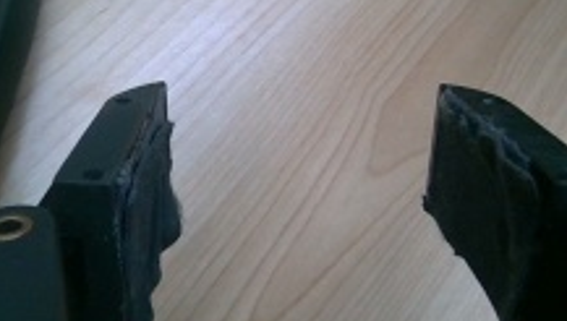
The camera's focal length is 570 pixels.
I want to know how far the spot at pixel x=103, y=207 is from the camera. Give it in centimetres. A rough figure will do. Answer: 7 centimetres
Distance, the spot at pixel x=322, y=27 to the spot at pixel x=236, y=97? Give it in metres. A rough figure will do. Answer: 0.04 metres
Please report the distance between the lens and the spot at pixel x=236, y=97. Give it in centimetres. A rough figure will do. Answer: 17 centimetres
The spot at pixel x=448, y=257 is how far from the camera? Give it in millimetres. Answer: 175 millimetres
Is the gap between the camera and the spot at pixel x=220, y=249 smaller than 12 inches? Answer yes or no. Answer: yes
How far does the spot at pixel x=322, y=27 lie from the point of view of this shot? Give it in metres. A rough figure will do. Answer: 0.19 metres
